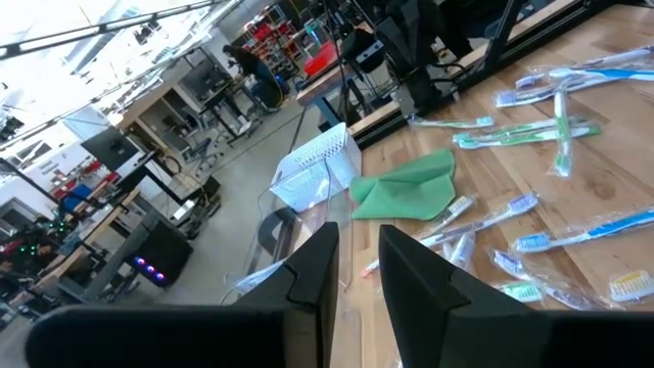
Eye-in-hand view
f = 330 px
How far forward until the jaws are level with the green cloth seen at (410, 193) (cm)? 40.7
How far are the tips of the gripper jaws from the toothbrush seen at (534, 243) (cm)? 32.3
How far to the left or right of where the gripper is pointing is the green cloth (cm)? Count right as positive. 12.0
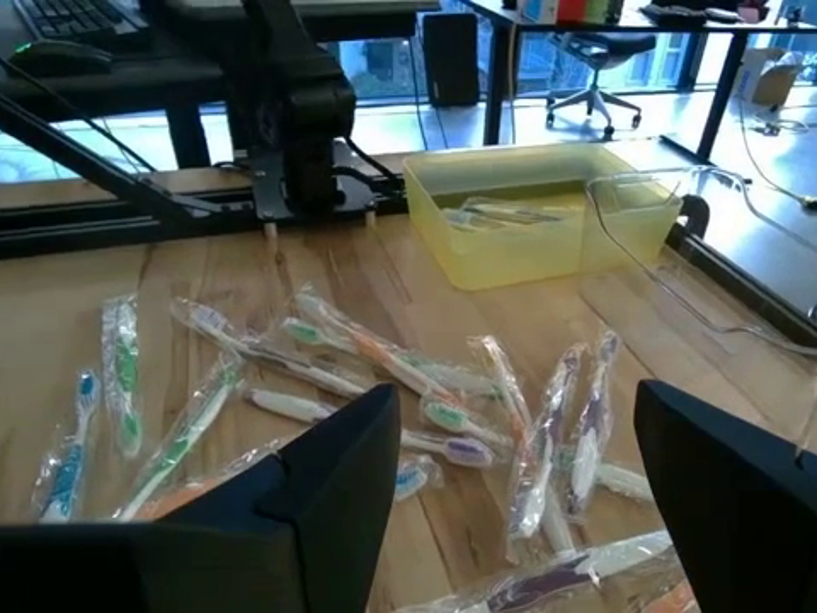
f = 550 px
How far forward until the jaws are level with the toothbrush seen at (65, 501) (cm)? 15.1
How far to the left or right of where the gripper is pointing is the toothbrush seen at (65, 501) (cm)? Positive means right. -24.1
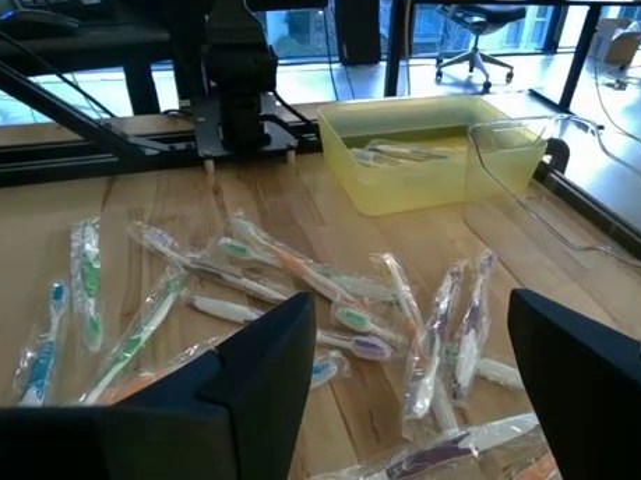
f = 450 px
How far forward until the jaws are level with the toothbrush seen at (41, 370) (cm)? 16.5
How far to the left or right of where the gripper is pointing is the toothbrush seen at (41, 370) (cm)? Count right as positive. -25.0
